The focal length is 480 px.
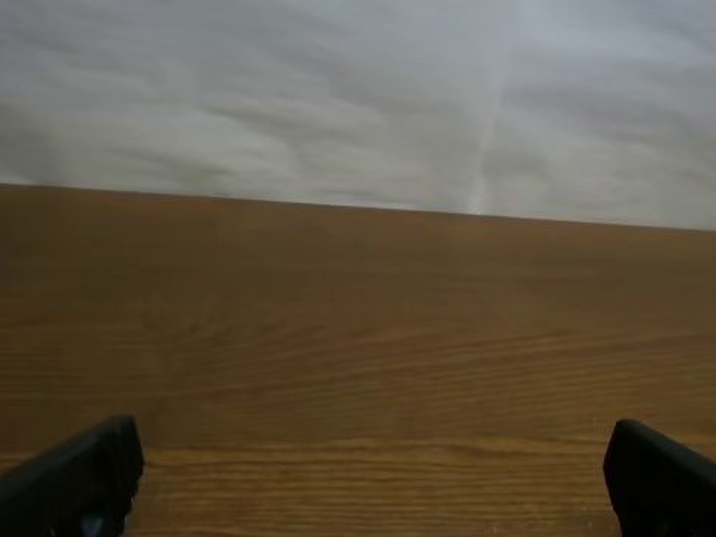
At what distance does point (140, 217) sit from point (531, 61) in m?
0.489

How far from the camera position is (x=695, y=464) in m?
0.074

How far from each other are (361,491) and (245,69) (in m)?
0.458

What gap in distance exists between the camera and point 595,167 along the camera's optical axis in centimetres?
65.4

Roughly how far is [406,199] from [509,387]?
336mm

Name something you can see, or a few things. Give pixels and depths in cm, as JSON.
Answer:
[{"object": "pale backdrop", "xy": [378, 90], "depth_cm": 57.1}]

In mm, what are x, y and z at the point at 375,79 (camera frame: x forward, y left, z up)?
(564, -20, 221)

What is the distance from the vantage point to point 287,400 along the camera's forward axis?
1.112 ft

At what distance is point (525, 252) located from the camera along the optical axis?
0.583m

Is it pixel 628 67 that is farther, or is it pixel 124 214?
pixel 628 67

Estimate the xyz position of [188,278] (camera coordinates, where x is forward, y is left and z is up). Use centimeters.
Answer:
(45.2, 15.7, -0.9)

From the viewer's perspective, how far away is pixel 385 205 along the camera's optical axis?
0.650 metres

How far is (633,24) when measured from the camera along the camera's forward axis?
560 millimetres

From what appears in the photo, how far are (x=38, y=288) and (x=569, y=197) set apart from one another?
2.092ft

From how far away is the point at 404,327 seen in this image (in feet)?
1.402

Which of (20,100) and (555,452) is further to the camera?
(20,100)

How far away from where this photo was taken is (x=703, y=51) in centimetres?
58.4

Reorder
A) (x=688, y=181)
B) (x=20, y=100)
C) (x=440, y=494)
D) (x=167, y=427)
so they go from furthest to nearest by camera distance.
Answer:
(x=688, y=181)
(x=20, y=100)
(x=167, y=427)
(x=440, y=494)
